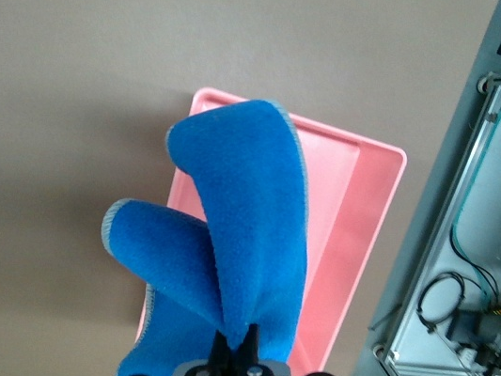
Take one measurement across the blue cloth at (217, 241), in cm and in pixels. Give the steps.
Real span ≈ 10.2 cm
Edges: (111, 253), (306, 232)
Span in pixels = √((306 − 111)² + (253 − 232)²) = 196 px
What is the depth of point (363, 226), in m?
0.450
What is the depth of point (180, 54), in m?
0.422
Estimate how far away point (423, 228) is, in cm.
131.9
